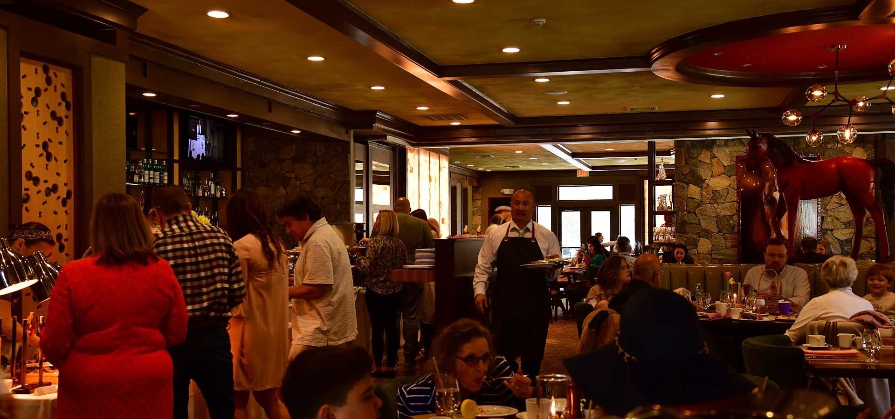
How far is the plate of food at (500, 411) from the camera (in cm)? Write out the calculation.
Endpoints: (478, 411), (518, 411)
True size ≈ 13.9 cm
Size in pixels = 518 − 478 = 40 px
Focal length ≈ 730 px
Distance = focal length × true size / size in pixels = 730 × 13.9 / 40 = 253.7 cm
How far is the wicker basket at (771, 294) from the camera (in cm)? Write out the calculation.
Endpoints: (770, 269), (770, 313)
True size ≈ 35.4 cm
Size in pixels = 313 − 269 = 44 px
Distance = focal length × true size / size in pixels = 730 × 35.4 / 44 = 587.3 cm
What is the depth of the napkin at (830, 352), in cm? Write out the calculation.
Endpoints: (804, 352), (858, 353)
True size ≈ 29.0 cm
Size in pixels = √((858 − 804)² + (353 − 352)²) = 54 px
Distance = focal length × true size / size in pixels = 730 × 29.0 / 54 = 392.0 cm
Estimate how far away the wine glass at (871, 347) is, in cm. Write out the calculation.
Endpoints: (871, 328), (871, 362)
True size ≈ 18.2 cm
Size in pixels = 362 − 328 = 34 px
Distance = focal length × true size / size in pixels = 730 × 18.2 / 34 = 390.8 cm
